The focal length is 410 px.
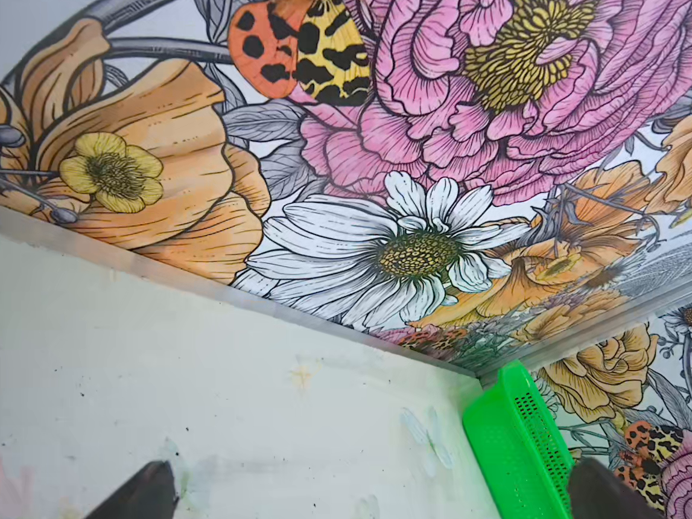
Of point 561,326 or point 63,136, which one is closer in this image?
point 63,136

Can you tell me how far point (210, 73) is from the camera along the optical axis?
0.236 m

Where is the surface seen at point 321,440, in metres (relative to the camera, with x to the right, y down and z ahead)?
(-0.021, 0.153, 0.374)

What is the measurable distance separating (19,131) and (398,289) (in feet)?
1.215

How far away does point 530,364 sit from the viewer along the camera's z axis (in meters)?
0.863

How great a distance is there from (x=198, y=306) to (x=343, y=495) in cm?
20.0

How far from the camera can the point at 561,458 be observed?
75.0 cm

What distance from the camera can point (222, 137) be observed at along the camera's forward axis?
271mm

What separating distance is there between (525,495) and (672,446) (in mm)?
349

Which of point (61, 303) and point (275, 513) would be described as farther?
point (275, 513)

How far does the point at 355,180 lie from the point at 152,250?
17.2 cm

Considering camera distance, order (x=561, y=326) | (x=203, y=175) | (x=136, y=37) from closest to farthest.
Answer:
(x=136, y=37), (x=203, y=175), (x=561, y=326)

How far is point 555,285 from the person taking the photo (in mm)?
617

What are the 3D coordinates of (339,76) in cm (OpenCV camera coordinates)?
(-0.3, -10.7, 25.4)

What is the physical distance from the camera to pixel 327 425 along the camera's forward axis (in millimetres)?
392

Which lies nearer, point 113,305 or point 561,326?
point 113,305

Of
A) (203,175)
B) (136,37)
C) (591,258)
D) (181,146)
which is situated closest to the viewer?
(136,37)

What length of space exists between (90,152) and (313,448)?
27.0 centimetres

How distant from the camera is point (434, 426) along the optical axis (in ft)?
1.877

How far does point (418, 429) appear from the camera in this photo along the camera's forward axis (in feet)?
1.738

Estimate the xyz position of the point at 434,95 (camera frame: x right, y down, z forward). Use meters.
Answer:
(0.063, -0.109, 0.281)

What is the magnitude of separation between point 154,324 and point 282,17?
206 mm

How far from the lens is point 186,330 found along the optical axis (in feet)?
1.027
